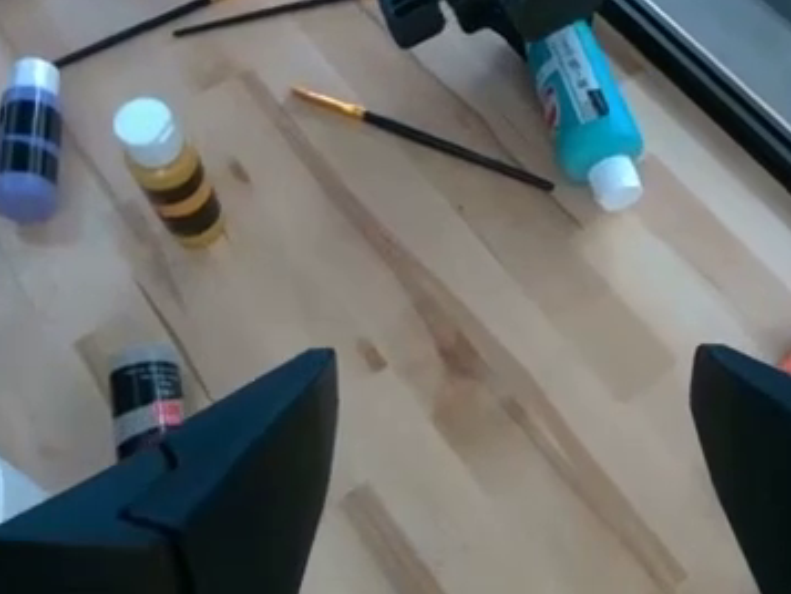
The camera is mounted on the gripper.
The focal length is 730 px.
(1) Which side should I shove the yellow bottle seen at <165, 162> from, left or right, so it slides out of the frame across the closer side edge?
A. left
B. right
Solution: B. right
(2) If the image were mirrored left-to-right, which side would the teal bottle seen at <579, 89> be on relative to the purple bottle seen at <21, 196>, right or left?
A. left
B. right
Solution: A. left
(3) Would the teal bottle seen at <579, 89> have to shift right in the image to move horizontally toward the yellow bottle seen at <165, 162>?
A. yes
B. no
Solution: B. no
